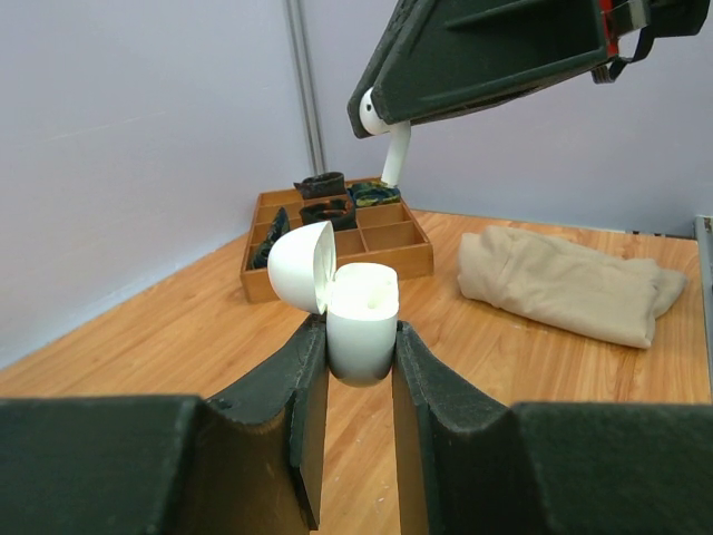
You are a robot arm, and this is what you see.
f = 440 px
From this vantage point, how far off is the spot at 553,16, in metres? Approximately 0.142 metres.
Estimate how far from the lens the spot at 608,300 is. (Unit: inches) It's 18.4 inches away.
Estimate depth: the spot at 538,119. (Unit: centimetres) 72.7 centimetres or so.
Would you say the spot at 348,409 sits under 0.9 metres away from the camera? yep
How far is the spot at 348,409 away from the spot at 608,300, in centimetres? It's about 30.2 centimetres.
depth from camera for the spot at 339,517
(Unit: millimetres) I'd estimate 317 millimetres.
